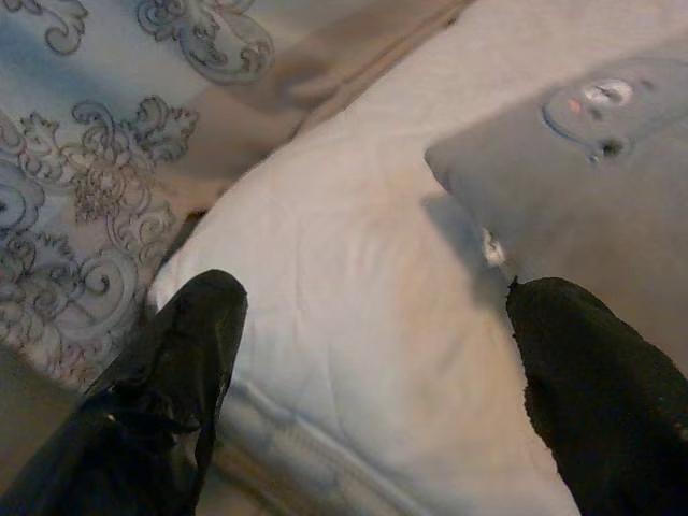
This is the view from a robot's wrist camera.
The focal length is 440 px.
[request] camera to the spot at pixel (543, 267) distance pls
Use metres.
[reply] I'd say 0.219 m.
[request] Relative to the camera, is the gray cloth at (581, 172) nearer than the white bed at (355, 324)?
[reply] Yep.
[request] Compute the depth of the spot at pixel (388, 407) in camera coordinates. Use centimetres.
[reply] 28.2 cm.
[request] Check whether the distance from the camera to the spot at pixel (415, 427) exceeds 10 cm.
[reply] Yep.
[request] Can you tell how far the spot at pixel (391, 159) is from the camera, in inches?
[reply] Its depth is about 16.5 in.
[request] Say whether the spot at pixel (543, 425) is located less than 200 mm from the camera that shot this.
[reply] Yep.
